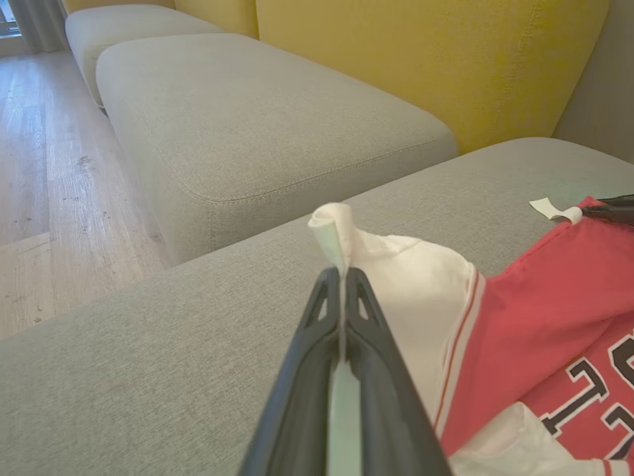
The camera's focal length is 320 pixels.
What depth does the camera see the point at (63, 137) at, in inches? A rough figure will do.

about 54 in

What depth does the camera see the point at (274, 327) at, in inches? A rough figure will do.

about 9 in

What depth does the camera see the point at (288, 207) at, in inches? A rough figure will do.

about 19 in

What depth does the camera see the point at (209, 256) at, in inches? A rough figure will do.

about 13 in

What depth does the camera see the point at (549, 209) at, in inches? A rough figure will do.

about 13 in

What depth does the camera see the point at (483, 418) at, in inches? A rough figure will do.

about 6 in

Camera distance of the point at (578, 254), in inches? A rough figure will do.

about 11 in

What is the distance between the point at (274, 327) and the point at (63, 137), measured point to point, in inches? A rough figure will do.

about 63 in

